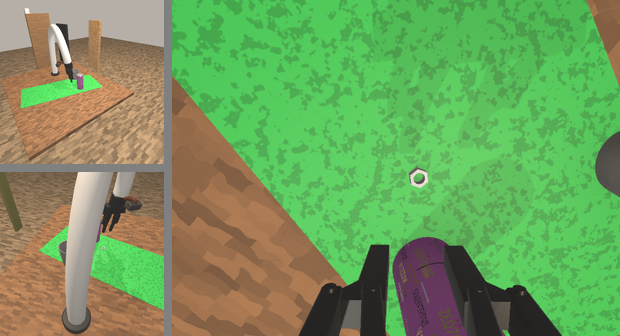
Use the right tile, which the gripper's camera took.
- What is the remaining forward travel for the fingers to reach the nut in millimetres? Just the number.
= 82
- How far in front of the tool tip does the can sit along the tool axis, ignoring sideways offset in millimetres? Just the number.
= 25
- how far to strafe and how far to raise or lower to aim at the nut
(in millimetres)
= 8 to the right and 22 up
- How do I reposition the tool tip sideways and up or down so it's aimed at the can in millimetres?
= 8 to the right and 34 down
